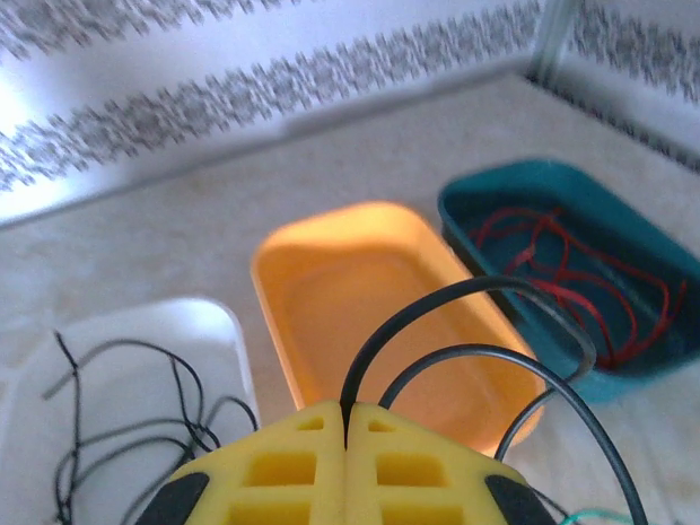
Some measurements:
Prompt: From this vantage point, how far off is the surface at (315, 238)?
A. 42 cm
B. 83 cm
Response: A. 42 cm

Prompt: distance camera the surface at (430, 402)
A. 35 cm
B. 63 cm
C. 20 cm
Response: A. 35 cm

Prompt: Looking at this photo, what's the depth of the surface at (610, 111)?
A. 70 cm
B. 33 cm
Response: A. 70 cm

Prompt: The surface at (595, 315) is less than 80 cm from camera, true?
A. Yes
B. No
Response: A. Yes

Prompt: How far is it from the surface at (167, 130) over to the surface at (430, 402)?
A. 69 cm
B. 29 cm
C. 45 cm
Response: C. 45 cm

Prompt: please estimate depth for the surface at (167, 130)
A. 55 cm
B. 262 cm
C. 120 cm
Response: A. 55 cm

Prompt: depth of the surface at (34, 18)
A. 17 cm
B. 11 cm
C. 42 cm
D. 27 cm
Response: C. 42 cm

